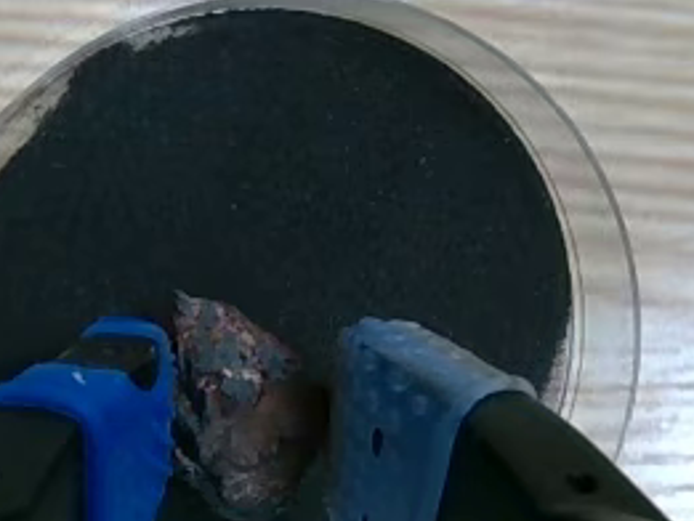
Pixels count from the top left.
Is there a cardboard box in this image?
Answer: no
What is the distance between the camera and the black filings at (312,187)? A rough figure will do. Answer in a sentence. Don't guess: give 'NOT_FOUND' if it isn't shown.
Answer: The distance between the camera and the black filings at (312,187) comes out to 13 centimetres.
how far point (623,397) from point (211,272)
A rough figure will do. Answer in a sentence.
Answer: The distance of point (623,397) from point (211,272) is about 6 centimetres.
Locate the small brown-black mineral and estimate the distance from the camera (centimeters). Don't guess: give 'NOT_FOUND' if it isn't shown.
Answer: (232,400), 14 centimetres
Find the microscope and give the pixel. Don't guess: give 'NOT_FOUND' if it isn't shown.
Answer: NOT_FOUND
